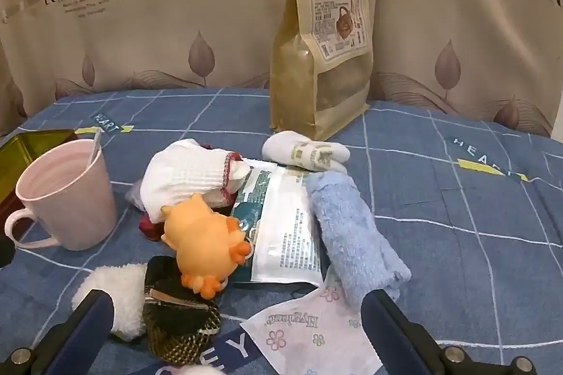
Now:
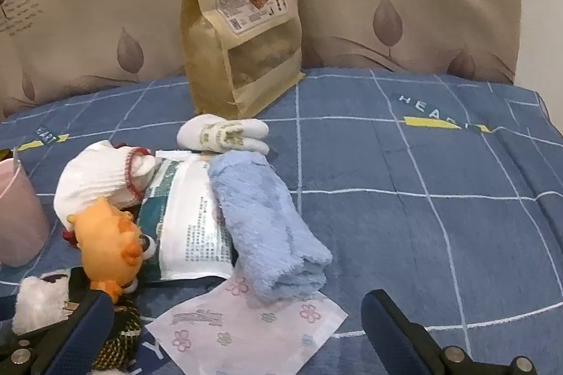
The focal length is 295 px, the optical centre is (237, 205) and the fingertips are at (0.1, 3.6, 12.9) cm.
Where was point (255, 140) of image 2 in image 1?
[338, 163]
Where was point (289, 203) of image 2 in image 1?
[374, 225]
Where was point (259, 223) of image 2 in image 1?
[359, 239]
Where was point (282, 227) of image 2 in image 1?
[377, 245]
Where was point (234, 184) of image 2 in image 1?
[335, 201]
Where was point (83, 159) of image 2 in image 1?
[173, 154]
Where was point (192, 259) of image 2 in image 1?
[286, 265]
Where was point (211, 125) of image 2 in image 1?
[304, 143]
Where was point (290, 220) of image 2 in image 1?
[379, 239]
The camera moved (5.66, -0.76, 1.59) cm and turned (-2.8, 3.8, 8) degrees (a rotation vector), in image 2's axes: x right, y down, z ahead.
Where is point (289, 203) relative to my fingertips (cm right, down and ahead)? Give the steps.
In image 1: (374, 225)
Lens distortion: too large to triangulate
Depth by eye ≈ 20.3 cm
Right of the camera = (x - centre x) · depth / focal length = (289 - 237) · 20.3 / 295 = 3.6 cm
Down from the camera = (y - centre y) · depth / focal length = (203 - 205) · 20.3 / 295 = -0.1 cm
From the fingertips = (right, down, depth) - fingertips = (3.6, -0.1, 20.3) - (0.1, 3.6, 12.9) = (3.5, -3.7, 7.4) cm
Would the fingertips close on that exact spot? no
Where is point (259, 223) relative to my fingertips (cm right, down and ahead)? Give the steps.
In image 1: (359, 239)
Lens distortion: too large to triangulate
Depth by eye ≈ 16.9 cm
Right of the camera = (x - centre x) · depth / focal length = (259 - 237) · 16.9 / 295 = 1.3 cm
Down from the camera = (y - centre y) · depth / focal length = (223 - 205) · 16.9 / 295 = 1.0 cm
From the fingertips = (right, down, depth) - fingertips = (1.3, 1.0, 16.9) - (0.1, 3.6, 12.9) = (1.2, -2.6, 4.0) cm
Would the fingertips close on that exact spot? no
